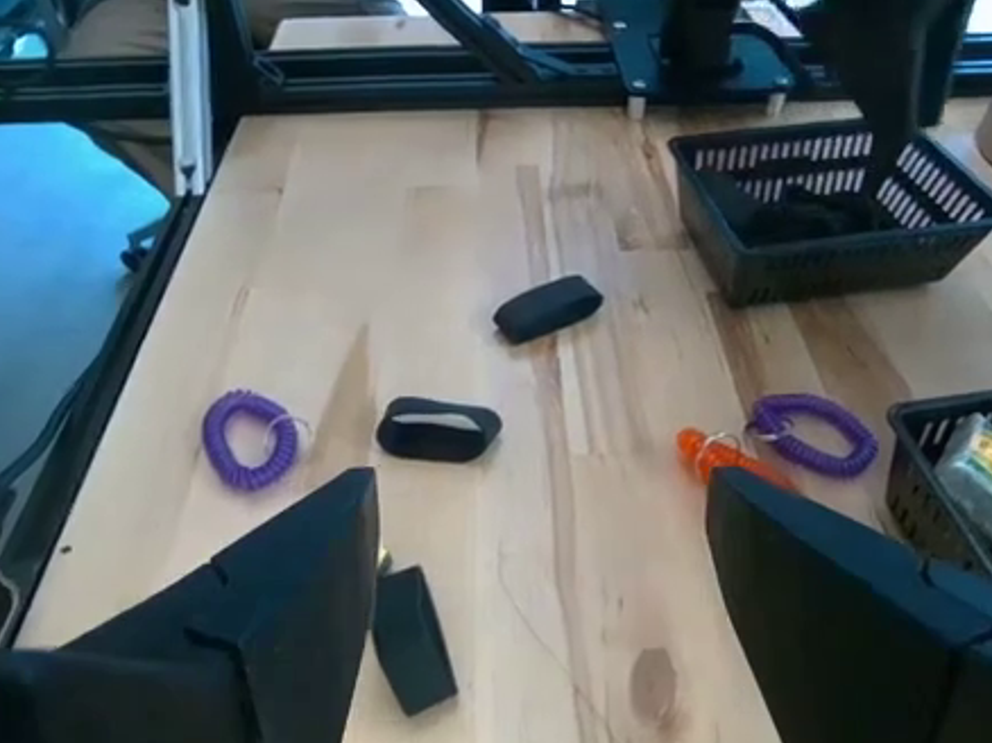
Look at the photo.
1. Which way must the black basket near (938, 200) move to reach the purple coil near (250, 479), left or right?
left
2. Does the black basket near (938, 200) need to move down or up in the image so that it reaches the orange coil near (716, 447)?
down
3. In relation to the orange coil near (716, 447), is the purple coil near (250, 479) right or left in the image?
left
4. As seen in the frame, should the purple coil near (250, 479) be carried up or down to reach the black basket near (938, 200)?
up
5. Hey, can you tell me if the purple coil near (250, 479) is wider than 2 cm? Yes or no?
yes
